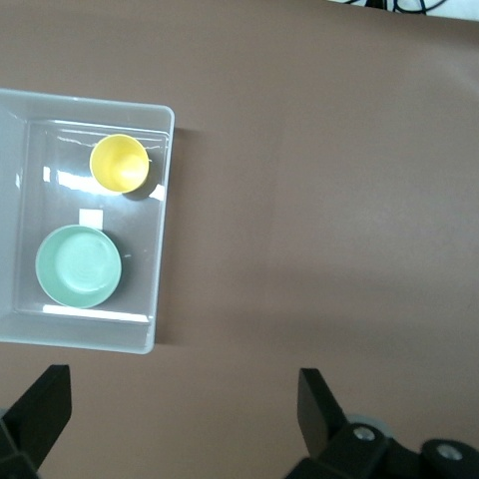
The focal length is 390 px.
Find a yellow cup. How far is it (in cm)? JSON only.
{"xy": [118, 163], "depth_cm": 58.3}
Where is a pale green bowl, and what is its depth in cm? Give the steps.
Position in the image: (79, 264)
Endpoints: (70, 307), (86, 227)
Size in pixels = sqrt((86 - 70)^2 + (307 - 227)^2) = 82 px
Real size: about 12.3 cm
Distance from the camera = focal length * real size / size in pixels = 390 * 12.3 / 82 = 58.5 cm
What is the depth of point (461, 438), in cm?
63.0
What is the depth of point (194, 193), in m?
0.594
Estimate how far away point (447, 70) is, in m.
0.597
